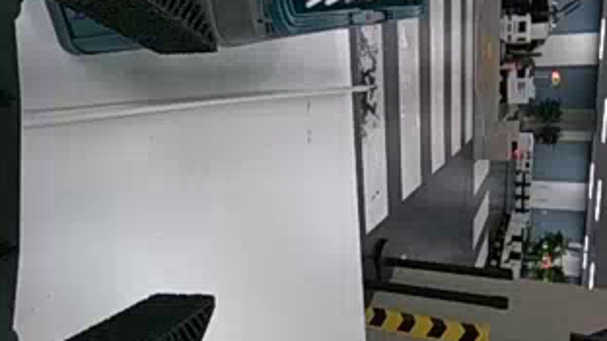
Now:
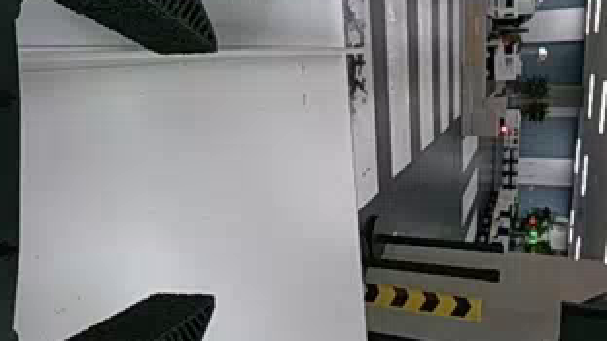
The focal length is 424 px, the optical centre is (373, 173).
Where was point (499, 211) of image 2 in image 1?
[510, 235]
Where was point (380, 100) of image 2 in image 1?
[391, 124]
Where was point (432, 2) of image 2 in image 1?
[445, 26]
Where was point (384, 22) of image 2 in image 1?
[396, 47]
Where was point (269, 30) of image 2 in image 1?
[276, 72]
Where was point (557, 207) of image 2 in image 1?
[570, 232]
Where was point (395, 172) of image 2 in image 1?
[405, 195]
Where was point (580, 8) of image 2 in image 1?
[594, 33]
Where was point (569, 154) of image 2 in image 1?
[583, 178]
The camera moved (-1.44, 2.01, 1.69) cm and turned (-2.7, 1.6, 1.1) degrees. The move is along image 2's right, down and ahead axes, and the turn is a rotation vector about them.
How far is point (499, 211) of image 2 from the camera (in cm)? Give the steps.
In image 1: (510, 235)
Lens distortion: small
Without the rotation = (510, 235) rotated by (2.7, -1.6, -1.1) degrees = (497, 212)
Parallax in x = 497 − 499 = -2 px, too small to triangulate
Depth ≈ 1067.0 cm
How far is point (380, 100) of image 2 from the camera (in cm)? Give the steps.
In image 1: (391, 124)
Lens distortion: small
Without the rotation = (391, 124) rotated by (2.7, -1.6, -1.1) degrees = (378, 103)
Parallax in y = 103 − 100 = 3 px, too small to triangulate
Depth ≈ 302.2 cm
